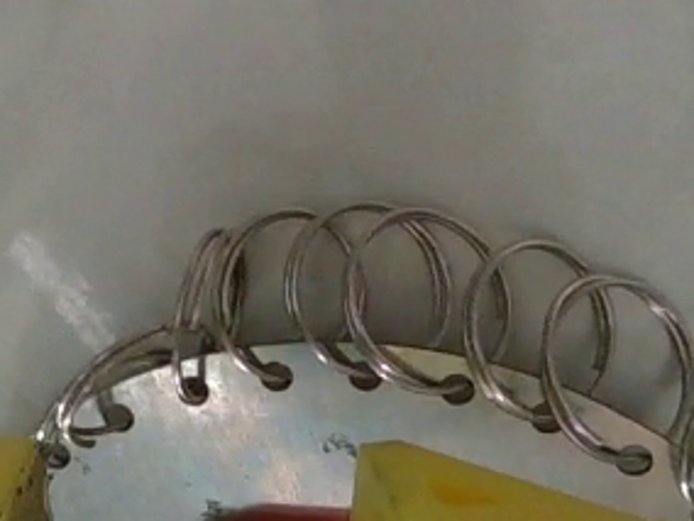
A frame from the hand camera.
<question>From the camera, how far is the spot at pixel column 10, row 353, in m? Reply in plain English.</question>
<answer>Close to 0.142 meters.</answer>
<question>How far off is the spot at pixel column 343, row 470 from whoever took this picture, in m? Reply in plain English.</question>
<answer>Roughly 0.133 meters from the viewpoint.</answer>
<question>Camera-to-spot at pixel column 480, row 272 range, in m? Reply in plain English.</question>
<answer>Depth: 0.134 meters.</answer>
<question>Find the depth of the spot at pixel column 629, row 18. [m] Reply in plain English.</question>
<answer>About 0.124 meters from the camera.</answer>
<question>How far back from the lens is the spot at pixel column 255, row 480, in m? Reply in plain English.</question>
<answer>0.134 meters, roughly.</answer>
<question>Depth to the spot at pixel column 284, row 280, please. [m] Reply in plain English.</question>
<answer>0.136 meters from the camera.</answer>
